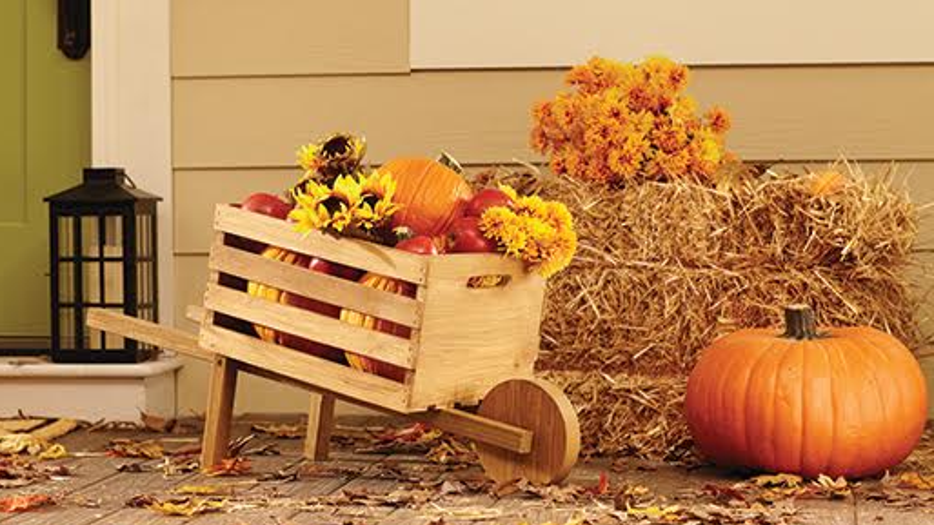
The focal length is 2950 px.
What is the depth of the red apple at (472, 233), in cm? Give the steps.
Opposite edges: (449, 245), (495, 245)
Actual size ~ 8.2 cm
Size in pixels = 495 - 449 = 46 px
Distance from the camera = focal length * actual size / size in pixels = 2950 * 8.2 / 46 = 525.9 cm
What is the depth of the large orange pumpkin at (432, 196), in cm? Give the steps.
Opposite edges: (394, 195), (472, 195)
Actual size ~ 14.3 cm
Size in pixels = 472 - 394 = 78 px
Distance from the camera = focal length * actual size / size in pixels = 2950 * 14.3 / 78 = 540.8 cm
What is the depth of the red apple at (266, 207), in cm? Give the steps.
Opposite edges: (245, 197), (291, 210)
Actual size ~ 8.8 cm
Size in pixels = sqrt((291 - 245)**2 + (210 - 197)**2) = 48 px
Distance from the camera = focal length * actual size / size in pixels = 2950 * 8.8 / 48 = 540.8 cm
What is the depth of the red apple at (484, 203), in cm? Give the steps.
Opposite edges: (463, 215), (510, 196)
Actual size ~ 9.1 cm
Size in pixels = sqrt((510 - 463)**2 + (215 - 196)**2) = 51 px
Distance from the camera = focal length * actual size / size in pixels = 2950 * 9.1 / 51 = 526.4 cm
